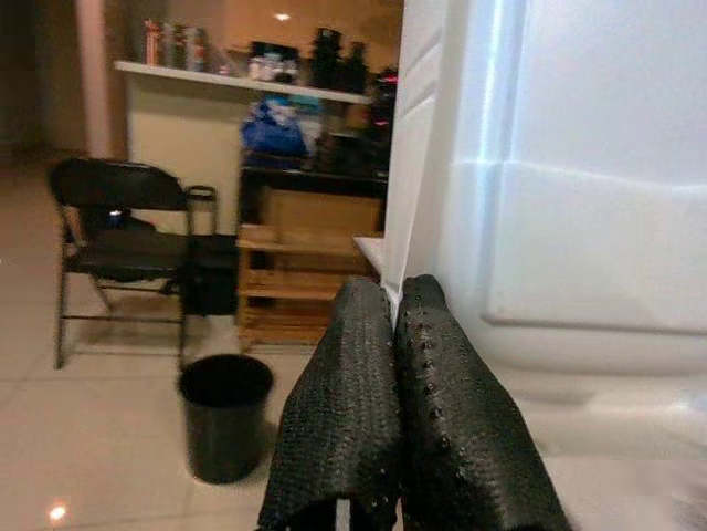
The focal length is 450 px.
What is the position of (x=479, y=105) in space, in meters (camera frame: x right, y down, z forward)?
(0.027, -0.033, 0.095)

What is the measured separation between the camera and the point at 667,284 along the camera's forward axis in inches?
3.91

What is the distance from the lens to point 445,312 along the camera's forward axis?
77 millimetres

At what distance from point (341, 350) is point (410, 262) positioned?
35mm

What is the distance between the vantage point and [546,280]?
9.5cm

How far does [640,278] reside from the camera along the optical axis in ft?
0.323

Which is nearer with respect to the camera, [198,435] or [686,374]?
[686,374]

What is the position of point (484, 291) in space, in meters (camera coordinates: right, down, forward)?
(0.027, 0.007, 0.093)

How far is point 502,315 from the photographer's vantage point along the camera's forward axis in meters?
0.093

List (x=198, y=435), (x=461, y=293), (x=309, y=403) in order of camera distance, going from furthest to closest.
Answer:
(x=198, y=435) → (x=461, y=293) → (x=309, y=403)

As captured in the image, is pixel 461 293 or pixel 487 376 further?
pixel 461 293

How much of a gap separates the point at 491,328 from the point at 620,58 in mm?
66

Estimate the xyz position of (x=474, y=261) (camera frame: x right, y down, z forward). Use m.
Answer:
(0.025, 0.001, 0.093)

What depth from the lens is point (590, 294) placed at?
9.7cm

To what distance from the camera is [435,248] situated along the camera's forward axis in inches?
3.80

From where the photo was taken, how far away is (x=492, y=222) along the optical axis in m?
0.094

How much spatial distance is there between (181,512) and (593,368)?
1.136 m

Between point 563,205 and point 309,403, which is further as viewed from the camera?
point 563,205

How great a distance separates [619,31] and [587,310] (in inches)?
2.43

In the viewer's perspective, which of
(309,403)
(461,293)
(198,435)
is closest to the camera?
(309,403)

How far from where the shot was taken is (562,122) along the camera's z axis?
0.097 meters

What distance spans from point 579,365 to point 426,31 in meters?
0.084
